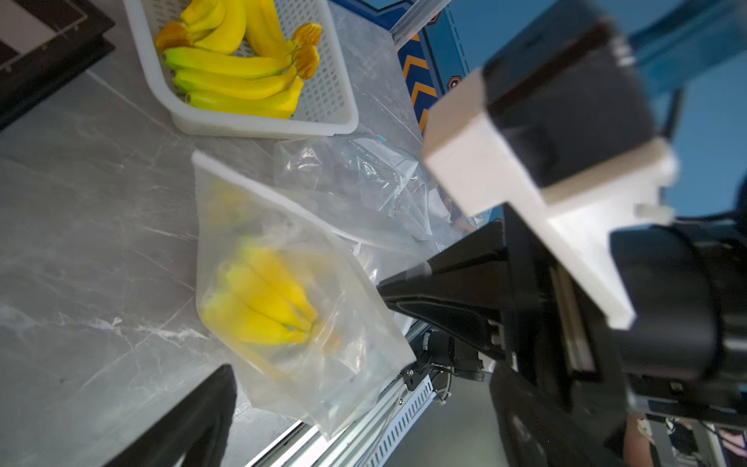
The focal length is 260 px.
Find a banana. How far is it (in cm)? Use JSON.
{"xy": [190, 80], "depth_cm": 29.9}
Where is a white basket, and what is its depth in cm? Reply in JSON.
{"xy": [325, 114], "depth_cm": 44.1}
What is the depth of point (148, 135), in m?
0.31
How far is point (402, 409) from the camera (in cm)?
47.9
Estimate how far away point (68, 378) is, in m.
0.23
